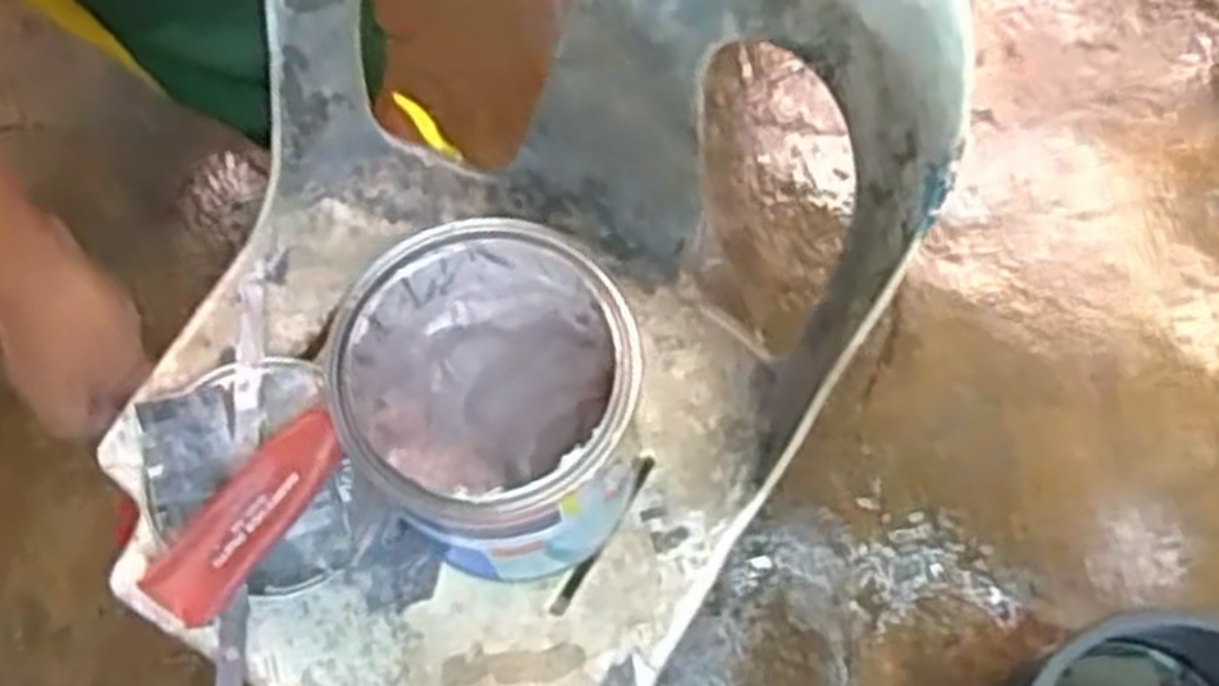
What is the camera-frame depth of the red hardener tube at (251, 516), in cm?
77.2
